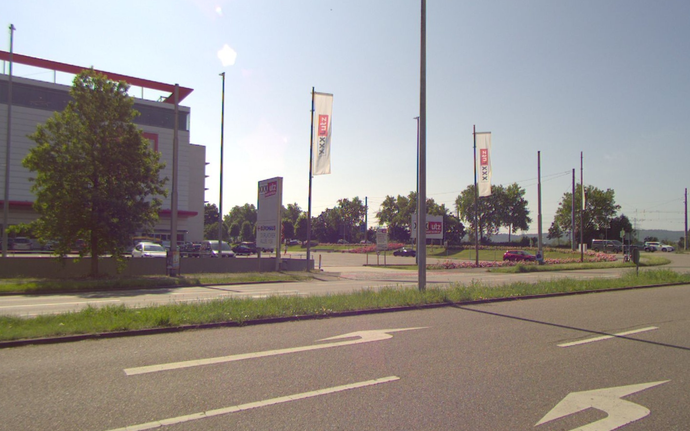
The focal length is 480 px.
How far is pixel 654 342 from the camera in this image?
703cm

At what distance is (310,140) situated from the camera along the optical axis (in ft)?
99.5

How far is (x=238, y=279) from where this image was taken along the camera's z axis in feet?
71.2

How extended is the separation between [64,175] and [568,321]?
2294cm

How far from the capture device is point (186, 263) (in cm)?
3210

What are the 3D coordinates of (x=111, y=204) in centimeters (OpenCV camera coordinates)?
(-1112, -52, 2245)

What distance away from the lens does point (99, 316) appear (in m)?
7.39

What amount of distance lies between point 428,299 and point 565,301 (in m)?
3.50

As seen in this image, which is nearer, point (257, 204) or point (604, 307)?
point (604, 307)

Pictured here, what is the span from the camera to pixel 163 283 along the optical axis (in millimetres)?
19869

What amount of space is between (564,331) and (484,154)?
34.0 m

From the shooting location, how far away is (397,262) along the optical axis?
40614 millimetres

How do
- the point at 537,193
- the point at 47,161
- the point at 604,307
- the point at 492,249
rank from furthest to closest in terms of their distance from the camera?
1. the point at 492,249
2. the point at 537,193
3. the point at 47,161
4. the point at 604,307

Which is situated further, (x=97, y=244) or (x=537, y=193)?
(x=537, y=193)

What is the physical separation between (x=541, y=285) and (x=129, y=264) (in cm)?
2541

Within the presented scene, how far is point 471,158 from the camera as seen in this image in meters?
39.8

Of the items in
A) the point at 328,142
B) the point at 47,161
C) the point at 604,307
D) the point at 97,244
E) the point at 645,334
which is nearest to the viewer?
the point at 645,334

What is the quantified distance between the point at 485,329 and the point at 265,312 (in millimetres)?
3700

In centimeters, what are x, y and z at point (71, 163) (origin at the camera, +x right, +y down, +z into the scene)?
(-1322, -240, 2279)

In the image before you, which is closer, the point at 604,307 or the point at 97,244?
the point at 604,307

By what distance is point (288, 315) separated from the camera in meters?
8.31

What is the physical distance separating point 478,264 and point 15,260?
30707 mm

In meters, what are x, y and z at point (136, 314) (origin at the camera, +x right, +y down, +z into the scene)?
(-3.40, 1.55, 7.63)
